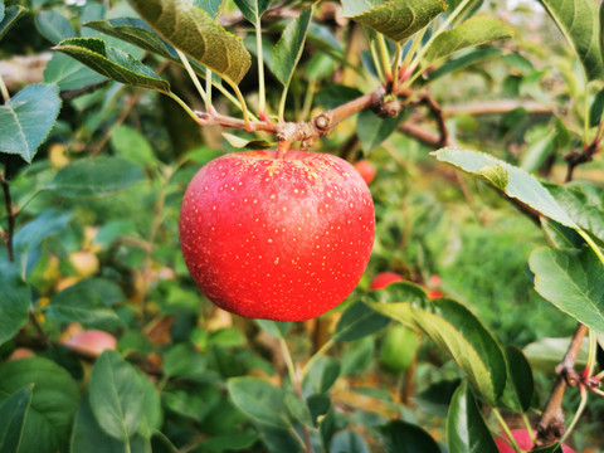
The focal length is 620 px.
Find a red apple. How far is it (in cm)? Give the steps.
Location: (276, 233)
Endpoints: (180, 233), (374, 230)
Size in the image = sqrt((374 - 180)^2 + (233 - 230)^2) = 194 px
True size: about 7.6 cm
Distance = focal length * true size / size in the image = 620 * 7.6 / 194 = 24.3 cm
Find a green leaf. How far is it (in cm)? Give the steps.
Location: (506, 180)
Endpoints: (442, 149), (575, 224)
Size in the image = sqrt((575 - 442)^2 + (224 - 149)^2) = 153 px
True size: about 5.7 cm
Distance = focal length * true size / size in the image = 620 * 5.7 / 153 = 23.1 cm
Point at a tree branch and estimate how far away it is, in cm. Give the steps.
Location: (555, 400)
Endpoints: (542, 446), (581, 324)
Size in the image = sqrt((581 - 542)^2 + (446 - 324)^2) = 128 px
True size: about 5.7 cm
Distance = focal length * true size / size in the image = 620 * 5.7 / 128 = 27.6 cm
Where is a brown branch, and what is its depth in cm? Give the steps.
Location: (298, 127)
Endpoints: (203, 125), (379, 107)
Size in the image = sqrt((379 - 203)^2 + (125 - 107)^2) = 177 px
True size: about 7.1 cm
Distance = focal length * true size / size in the image = 620 * 7.1 / 177 = 24.9 cm
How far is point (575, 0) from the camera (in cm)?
27.6
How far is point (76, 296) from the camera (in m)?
0.37
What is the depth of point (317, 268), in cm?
24.7
